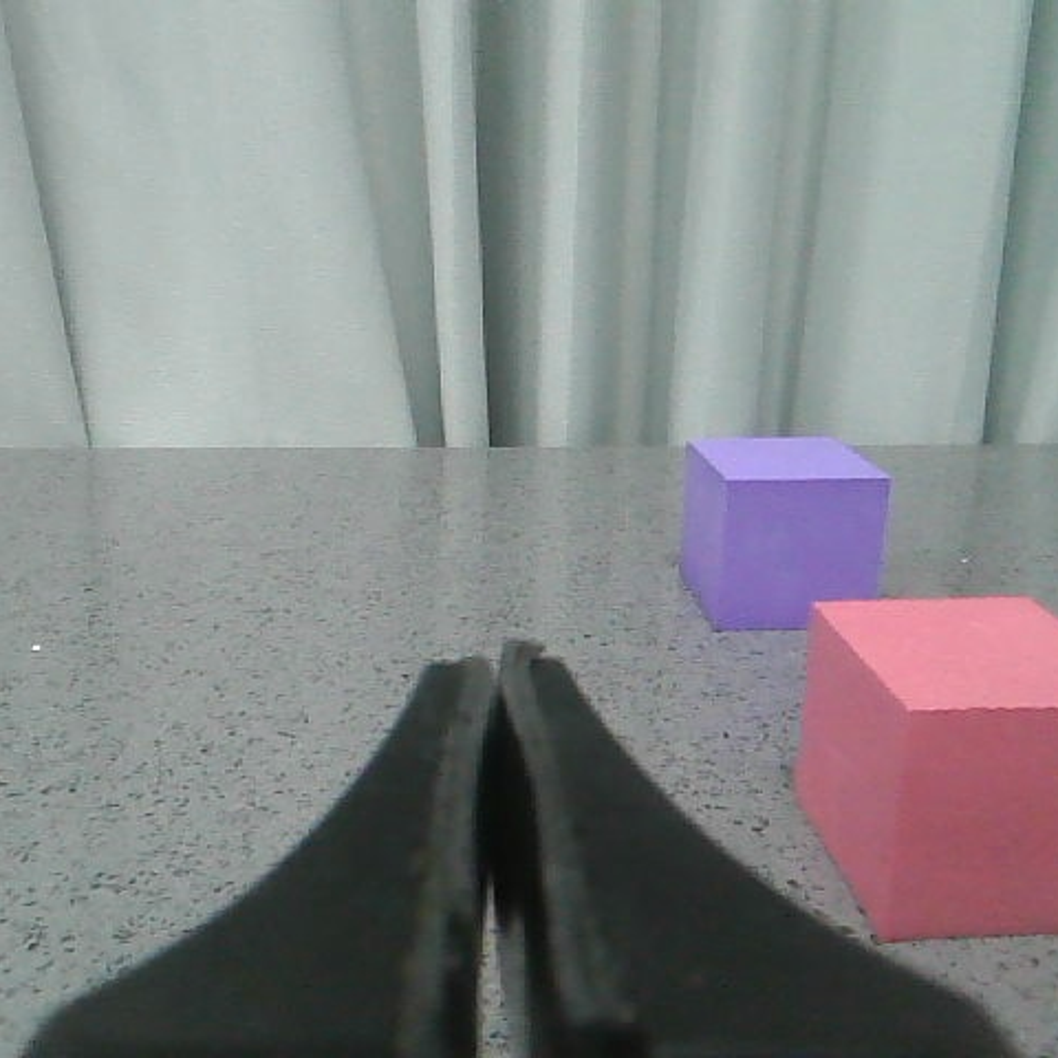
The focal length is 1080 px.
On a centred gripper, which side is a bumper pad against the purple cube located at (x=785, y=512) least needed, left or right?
left

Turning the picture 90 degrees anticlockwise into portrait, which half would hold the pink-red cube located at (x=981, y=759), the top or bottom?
top

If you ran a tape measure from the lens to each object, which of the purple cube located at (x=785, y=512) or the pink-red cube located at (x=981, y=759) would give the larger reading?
the purple cube

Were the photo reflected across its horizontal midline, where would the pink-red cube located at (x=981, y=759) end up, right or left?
right

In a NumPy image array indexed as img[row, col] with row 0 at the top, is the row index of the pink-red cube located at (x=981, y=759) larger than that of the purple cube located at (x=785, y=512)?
yes

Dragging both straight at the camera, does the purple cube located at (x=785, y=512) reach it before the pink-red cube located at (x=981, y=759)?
no

